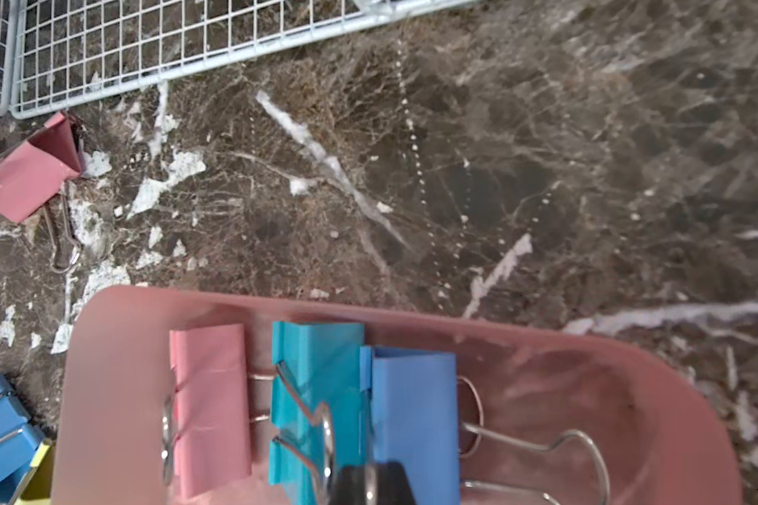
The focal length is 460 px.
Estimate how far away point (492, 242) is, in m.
0.144
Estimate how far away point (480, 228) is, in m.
0.146
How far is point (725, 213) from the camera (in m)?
0.121
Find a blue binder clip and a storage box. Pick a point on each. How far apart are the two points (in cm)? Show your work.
Blue binder clip: pixel (416, 422), depth ≈ 12.6 cm
Storage box: pixel (110, 388), depth ≈ 16.7 cm
Difference in the image plane ≈ 10.6 cm
Depth difference = 16.7 − 12.6 = 4.1 cm
Total distance = √(difference in the image plane² + depth difference²) = √(10.6² + 4.1²) = 11.4 cm
